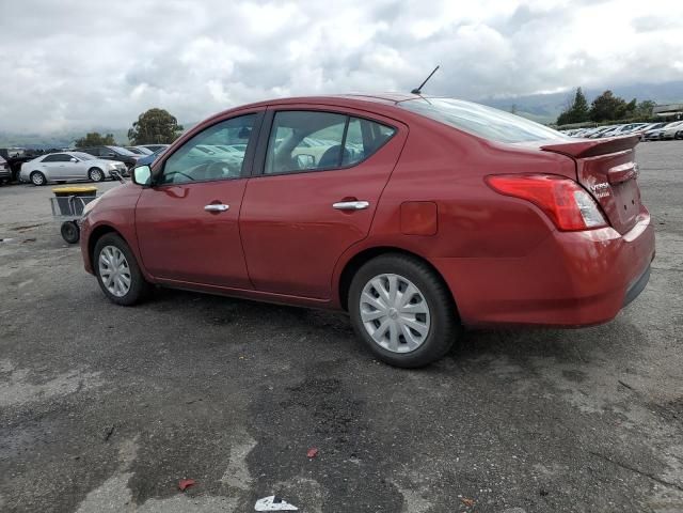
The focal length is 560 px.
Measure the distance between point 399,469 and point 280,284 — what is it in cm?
170

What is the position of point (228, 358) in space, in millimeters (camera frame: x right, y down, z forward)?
(-761, 689, 3789)

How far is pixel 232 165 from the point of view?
13.4 ft

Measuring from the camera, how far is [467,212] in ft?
9.68

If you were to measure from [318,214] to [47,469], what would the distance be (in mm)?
1967

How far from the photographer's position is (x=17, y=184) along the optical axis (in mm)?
25547

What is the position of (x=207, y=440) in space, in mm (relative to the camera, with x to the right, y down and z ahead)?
(-668, 919, 2799)

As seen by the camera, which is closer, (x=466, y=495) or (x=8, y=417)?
(x=466, y=495)

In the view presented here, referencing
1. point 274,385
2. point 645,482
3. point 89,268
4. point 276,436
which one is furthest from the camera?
point 89,268

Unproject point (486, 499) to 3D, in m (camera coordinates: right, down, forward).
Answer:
(0.58, 0.98, 2.26)

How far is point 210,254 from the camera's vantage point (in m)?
4.19

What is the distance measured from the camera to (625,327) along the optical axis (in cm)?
387

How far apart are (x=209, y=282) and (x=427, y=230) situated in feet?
6.42

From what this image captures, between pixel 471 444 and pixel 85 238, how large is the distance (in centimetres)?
408

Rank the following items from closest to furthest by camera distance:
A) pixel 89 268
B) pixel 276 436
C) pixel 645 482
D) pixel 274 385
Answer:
pixel 645 482, pixel 276 436, pixel 274 385, pixel 89 268

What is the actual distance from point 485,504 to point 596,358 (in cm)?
160

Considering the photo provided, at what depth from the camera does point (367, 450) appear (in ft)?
8.66

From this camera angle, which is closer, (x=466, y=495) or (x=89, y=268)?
(x=466, y=495)

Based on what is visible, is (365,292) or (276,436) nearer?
(276,436)

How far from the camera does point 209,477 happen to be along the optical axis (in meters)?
2.50

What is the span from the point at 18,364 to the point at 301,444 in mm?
2389

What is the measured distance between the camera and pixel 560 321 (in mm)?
2891

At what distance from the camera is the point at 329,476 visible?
2.47 metres
